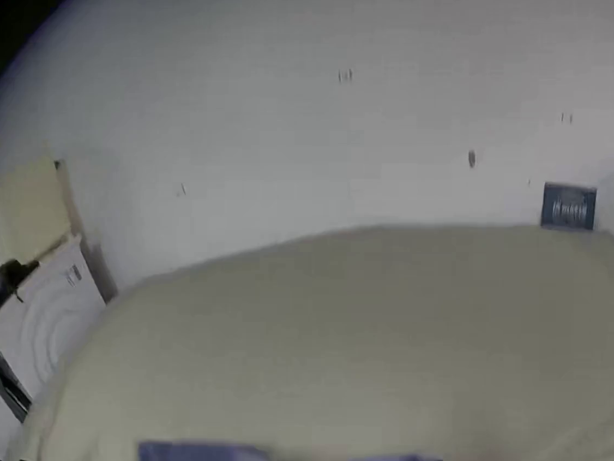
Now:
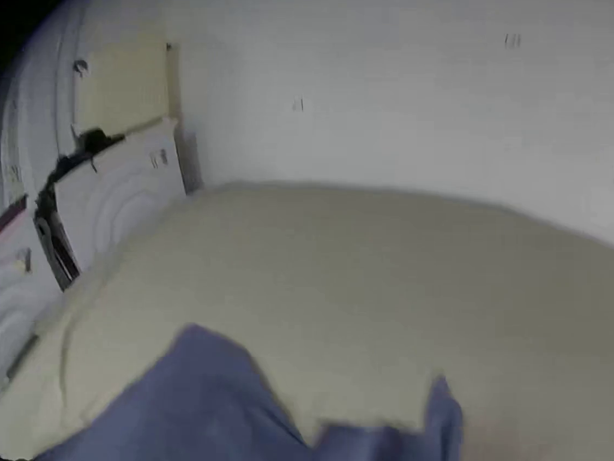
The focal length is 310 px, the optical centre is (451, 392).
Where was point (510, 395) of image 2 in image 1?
[385, 377]
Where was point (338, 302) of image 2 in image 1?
[241, 352]
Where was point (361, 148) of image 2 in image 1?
[243, 215]
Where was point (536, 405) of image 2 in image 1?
[409, 377]
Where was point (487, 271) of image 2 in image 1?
[361, 287]
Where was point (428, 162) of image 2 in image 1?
[303, 209]
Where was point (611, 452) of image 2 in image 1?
[487, 393]
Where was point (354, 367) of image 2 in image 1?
[259, 397]
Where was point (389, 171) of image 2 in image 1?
[273, 228]
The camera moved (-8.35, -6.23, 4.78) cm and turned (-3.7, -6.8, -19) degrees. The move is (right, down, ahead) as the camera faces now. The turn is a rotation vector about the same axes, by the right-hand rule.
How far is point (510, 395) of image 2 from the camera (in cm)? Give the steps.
Same point in image 1: (385, 377)
Lens distortion: small
Corrected for the turn = (385, 377) rotated by (3.7, 6.8, 19) degrees = (433, 343)
Disparity in x = 433 - 510 = -77 px
Pixels from centre = 433 - 451 = -18 px
Depth = (focal length * move right - pixels from centre * move ahead) / disparity = (310 * (-8.35) - (-18) * 4.78) / (-77) = (-2588.5 - (-86.04)) / (-77) = -2502.46 / (-77) = 32.5 cm
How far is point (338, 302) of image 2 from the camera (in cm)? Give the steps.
Same point in image 1: (241, 352)
Lens distortion: too large to triangulate
Depth ~ 38.1 cm
